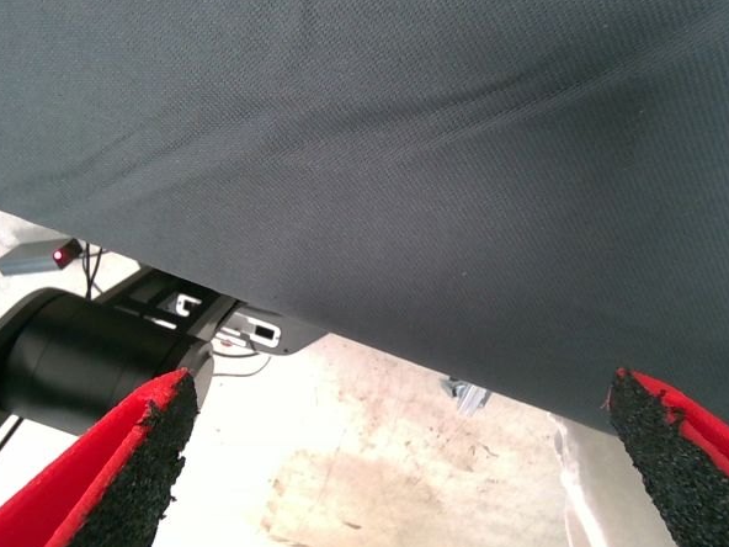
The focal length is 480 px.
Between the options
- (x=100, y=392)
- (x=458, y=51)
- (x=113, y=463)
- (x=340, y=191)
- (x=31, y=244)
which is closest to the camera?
(x=113, y=463)

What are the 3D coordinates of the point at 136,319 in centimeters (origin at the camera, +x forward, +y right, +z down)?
(46.4, -22.5, 4.6)

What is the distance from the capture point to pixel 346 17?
103 millimetres

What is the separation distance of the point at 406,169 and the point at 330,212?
2.5 centimetres

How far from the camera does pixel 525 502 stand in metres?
1.706

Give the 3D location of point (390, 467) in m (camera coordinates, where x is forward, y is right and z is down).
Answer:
(1.729, 0.097, 0.710)

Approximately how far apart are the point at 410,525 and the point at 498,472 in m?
0.542

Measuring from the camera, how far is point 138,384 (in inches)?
16.15

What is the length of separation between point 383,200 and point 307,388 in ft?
4.936

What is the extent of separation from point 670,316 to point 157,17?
0.496 ft

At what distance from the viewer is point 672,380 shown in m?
0.141

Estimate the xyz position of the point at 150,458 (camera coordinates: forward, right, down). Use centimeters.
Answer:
(7.7, -3.5, 3.1)

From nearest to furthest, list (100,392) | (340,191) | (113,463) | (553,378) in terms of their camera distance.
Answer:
(113,463), (340,191), (553,378), (100,392)

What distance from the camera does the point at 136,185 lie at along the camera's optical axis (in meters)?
0.135

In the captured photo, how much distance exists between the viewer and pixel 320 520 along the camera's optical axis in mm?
2058

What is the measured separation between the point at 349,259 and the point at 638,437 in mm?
82

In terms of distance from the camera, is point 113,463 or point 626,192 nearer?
point 113,463

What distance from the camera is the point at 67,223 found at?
148 mm

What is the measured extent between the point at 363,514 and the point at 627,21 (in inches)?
84.29

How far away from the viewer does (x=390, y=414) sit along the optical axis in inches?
61.30

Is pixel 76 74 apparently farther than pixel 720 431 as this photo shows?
Yes

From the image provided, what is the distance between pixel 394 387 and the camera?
58.23 inches

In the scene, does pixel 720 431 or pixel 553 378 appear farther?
pixel 553 378
